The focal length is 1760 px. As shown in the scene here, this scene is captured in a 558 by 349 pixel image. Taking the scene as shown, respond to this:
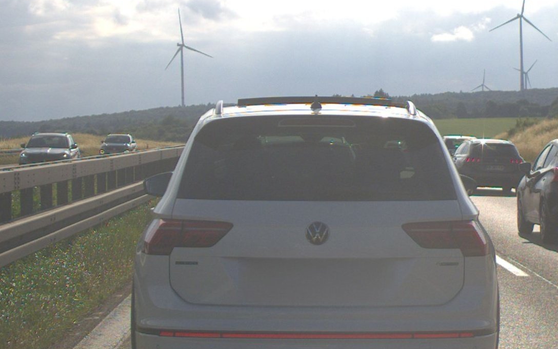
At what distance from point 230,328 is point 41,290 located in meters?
5.71

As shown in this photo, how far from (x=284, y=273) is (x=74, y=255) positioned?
28.1 ft

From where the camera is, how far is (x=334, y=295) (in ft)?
25.9

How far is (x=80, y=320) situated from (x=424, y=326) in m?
5.91

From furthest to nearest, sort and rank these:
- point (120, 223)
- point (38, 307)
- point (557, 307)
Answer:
1. point (120, 223)
2. point (557, 307)
3. point (38, 307)

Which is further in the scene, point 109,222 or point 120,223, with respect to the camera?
point 120,223

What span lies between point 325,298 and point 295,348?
0.45 meters

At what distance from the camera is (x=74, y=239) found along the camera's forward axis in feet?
56.3

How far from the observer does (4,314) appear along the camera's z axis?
39.5 feet

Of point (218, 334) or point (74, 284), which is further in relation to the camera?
point (74, 284)

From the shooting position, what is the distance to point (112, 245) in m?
17.7

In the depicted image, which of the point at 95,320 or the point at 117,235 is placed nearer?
the point at 95,320

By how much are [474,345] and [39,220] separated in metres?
8.72

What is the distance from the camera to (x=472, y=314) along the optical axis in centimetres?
797

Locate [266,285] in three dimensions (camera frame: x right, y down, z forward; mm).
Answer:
(-53, 482, 7718)

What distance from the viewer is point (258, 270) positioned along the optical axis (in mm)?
7968

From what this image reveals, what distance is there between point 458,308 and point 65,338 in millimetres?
5256

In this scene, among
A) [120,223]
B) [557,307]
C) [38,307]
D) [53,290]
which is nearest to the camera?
[38,307]

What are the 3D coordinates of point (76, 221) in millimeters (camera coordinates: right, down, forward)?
(-1999, 460, 17436)

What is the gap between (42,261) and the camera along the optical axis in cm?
1534

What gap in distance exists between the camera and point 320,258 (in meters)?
8.26

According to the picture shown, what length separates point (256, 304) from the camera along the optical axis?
26.0 feet

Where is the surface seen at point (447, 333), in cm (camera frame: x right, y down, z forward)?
(76, 71, 791)
